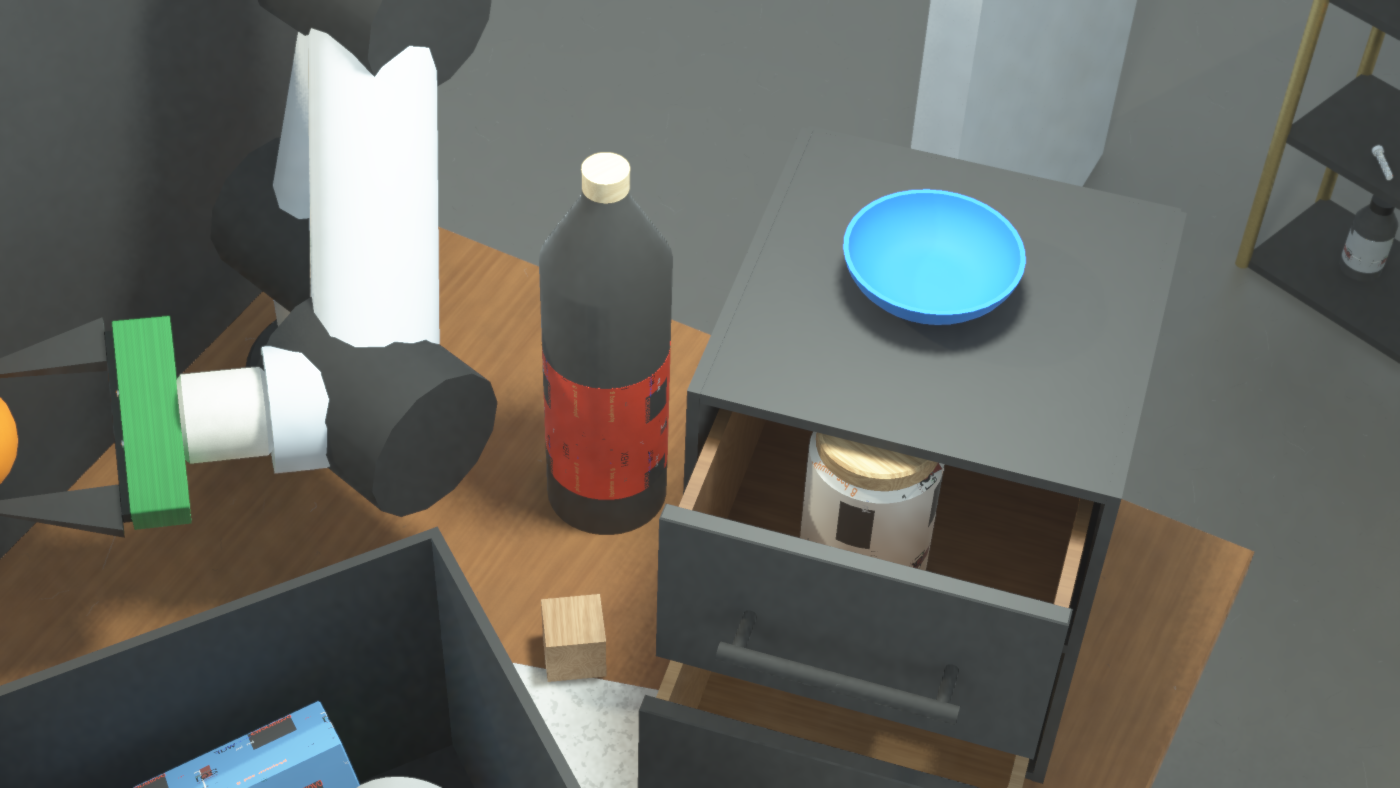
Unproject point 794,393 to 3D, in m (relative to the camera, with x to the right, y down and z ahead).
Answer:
(0.055, 0.000, 1.214)

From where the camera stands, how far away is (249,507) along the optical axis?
1.521 m

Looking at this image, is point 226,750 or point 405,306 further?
point 405,306

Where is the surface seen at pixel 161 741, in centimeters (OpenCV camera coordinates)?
(-31.8, 20.5, 123.5)

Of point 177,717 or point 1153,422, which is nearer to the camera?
point 177,717

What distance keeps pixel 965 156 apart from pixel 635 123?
2.682ft

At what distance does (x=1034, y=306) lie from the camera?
4.164 ft

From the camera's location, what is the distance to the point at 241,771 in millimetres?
1182

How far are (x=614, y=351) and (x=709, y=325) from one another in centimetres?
120.2

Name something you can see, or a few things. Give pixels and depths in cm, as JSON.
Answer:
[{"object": "bowl", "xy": [933, 256], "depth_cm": 129.1}]

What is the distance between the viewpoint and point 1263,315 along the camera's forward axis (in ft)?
8.575

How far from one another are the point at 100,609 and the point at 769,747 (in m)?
0.513

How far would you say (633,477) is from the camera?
1473 millimetres

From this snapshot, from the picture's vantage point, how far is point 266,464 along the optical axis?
1.549 m

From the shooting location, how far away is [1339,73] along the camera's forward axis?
9.677ft

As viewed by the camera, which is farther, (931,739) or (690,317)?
(690,317)

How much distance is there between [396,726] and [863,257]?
0.422 meters

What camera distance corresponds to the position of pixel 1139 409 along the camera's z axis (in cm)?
121.3
